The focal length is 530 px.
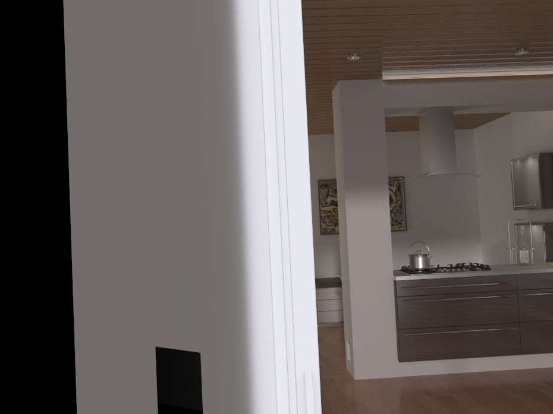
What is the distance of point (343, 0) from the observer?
3.05 m

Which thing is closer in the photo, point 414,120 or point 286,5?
point 286,5

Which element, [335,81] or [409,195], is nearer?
[335,81]

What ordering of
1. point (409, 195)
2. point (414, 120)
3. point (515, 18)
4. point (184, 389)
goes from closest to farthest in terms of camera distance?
1. point (184, 389)
2. point (515, 18)
3. point (414, 120)
4. point (409, 195)

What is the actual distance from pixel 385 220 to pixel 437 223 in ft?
10.9

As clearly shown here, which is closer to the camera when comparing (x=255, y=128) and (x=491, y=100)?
(x=255, y=128)

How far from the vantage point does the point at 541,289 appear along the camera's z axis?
476 centimetres

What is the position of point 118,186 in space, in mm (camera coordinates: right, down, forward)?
(-375, -49, 1247)

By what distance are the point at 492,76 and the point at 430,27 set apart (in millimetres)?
1668

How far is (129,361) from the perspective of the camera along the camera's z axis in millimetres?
1234

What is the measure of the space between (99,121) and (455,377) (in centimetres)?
429

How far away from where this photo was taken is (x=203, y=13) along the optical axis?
127 centimetres

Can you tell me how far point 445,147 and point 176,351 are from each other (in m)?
4.19

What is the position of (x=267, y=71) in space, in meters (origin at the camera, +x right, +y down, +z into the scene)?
(-0.02, -0.33, 1.28)

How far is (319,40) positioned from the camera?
12.2 feet

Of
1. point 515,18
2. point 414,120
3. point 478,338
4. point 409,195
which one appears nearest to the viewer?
point 515,18

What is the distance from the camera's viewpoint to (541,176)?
5.63 metres

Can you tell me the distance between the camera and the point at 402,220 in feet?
25.4

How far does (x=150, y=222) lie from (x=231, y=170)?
9.0 inches

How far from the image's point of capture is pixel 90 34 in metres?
1.25

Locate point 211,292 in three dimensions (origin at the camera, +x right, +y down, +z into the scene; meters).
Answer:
(-0.15, 0.20, 1.25)

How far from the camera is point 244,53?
4.18 feet

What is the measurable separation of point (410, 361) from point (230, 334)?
3805 millimetres
